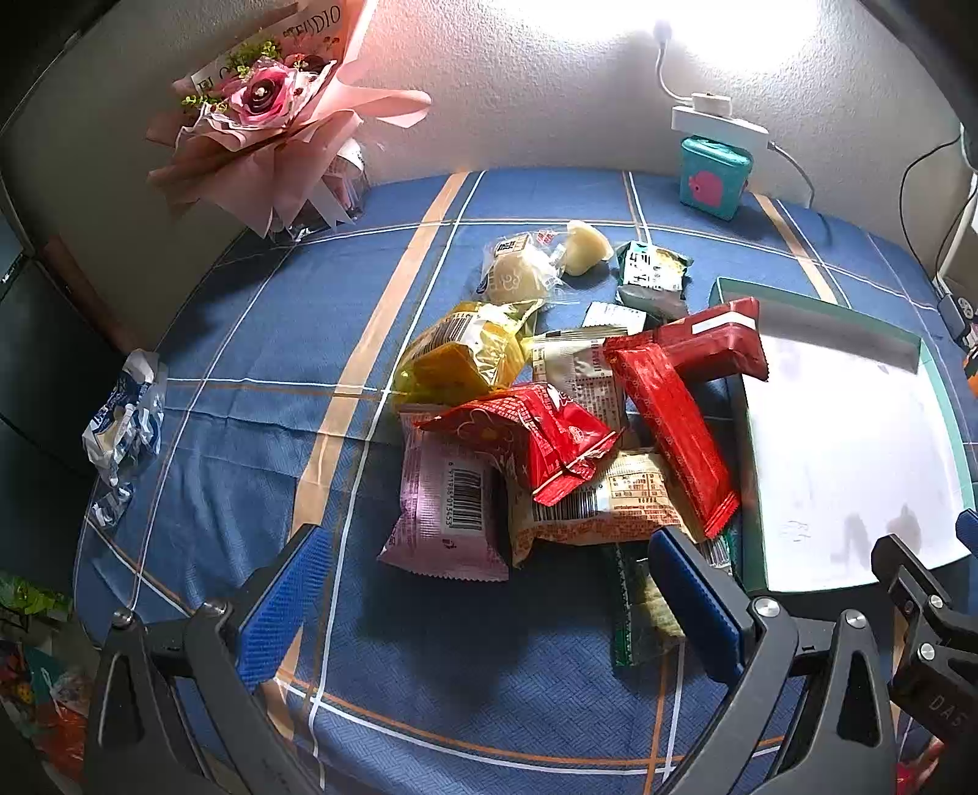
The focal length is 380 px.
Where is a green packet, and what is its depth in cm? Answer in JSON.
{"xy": [647, 630], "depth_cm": 15.7}
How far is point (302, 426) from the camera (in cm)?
26.3
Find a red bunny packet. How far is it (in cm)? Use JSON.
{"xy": [538, 434], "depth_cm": 15.9}
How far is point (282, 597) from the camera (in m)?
0.078
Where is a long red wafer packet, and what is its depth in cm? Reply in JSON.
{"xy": [647, 373], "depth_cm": 18.9}
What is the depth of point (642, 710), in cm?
14.0
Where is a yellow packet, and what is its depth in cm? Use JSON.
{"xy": [470, 354], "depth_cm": 18.4}
